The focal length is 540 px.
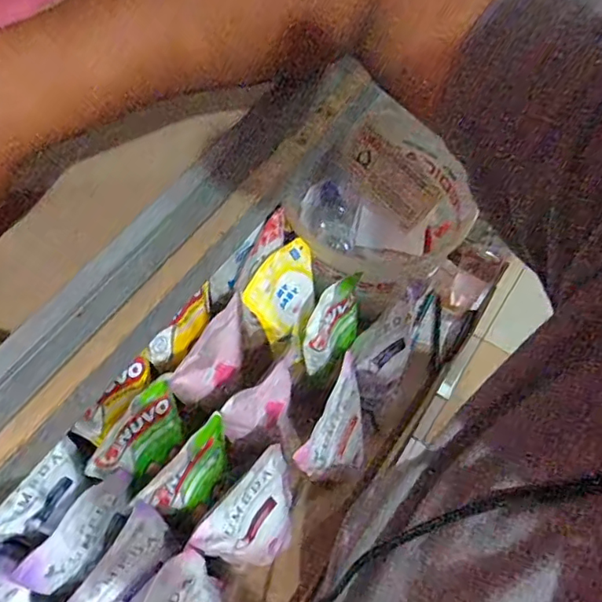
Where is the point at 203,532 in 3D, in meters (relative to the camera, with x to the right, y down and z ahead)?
(-0.097, 0.232, 0.541)

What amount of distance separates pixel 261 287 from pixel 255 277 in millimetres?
15

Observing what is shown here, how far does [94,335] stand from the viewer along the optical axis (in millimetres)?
346

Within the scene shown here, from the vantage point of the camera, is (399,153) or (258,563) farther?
(399,153)

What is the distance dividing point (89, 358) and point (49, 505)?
362mm

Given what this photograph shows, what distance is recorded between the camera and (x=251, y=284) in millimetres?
677

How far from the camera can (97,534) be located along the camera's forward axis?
0.576m

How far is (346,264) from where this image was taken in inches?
28.22

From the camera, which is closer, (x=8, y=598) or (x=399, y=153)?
(x=8, y=598)

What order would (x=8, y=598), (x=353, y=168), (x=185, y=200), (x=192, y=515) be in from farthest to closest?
(x=353, y=168)
(x=192, y=515)
(x=8, y=598)
(x=185, y=200)

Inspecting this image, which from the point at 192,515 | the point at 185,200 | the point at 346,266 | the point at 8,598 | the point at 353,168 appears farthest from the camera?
the point at 353,168

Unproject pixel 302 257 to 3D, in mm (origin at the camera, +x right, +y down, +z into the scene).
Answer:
(2, -58, 713)

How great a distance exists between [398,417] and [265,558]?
0.266 m

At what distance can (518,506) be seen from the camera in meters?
0.247

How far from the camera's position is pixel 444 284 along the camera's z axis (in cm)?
84.8

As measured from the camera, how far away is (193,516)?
2.129 ft

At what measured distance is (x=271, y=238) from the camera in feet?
2.428

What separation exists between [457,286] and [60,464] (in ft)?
1.989

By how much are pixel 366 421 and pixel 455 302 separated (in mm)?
254

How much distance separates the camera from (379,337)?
685 millimetres

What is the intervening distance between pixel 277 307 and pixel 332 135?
252 mm

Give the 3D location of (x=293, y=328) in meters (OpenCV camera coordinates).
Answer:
(-0.010, 0.038, 0.744)
